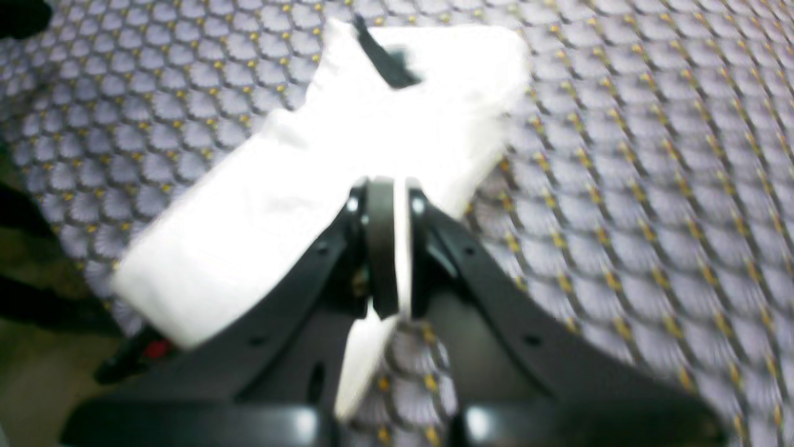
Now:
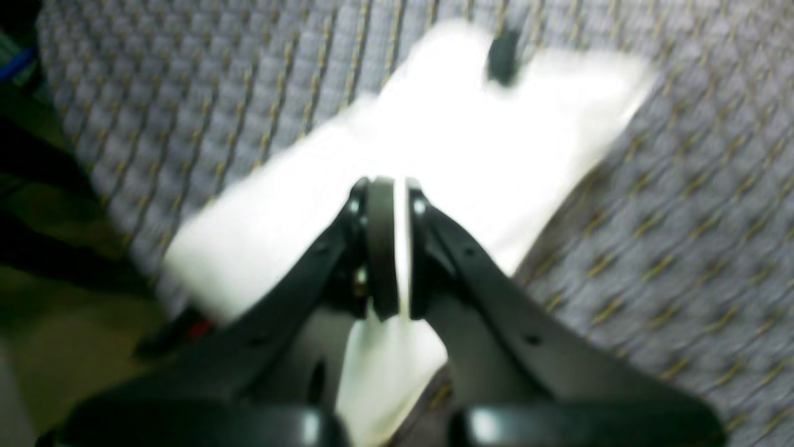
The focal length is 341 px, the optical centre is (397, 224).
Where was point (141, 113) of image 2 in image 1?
[81, 141]
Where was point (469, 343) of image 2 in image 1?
on the gripper
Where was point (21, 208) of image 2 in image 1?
out of view
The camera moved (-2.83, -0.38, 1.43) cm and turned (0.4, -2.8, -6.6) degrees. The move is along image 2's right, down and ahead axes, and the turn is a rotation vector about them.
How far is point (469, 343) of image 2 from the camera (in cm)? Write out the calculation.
In image 1: it moves with the camera, so can't triangulate
Depth by eye ≈ 7.4 cm
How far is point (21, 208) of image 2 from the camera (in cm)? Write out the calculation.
In image 1: out of view, so can't triangulate
Depth by eye ≈ 118.6 cm
